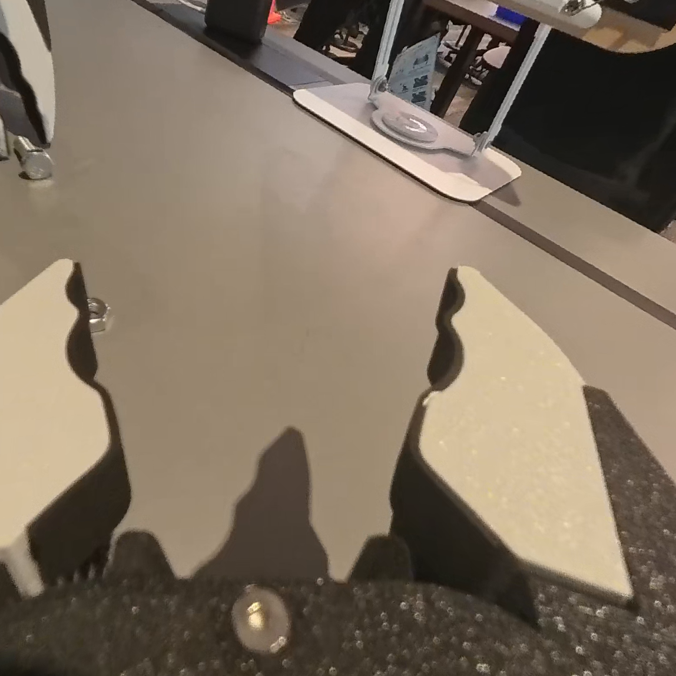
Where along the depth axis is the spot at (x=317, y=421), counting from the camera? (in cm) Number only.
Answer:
22
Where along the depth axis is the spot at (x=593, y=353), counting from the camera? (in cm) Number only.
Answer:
34
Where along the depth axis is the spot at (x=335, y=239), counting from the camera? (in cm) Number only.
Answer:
33
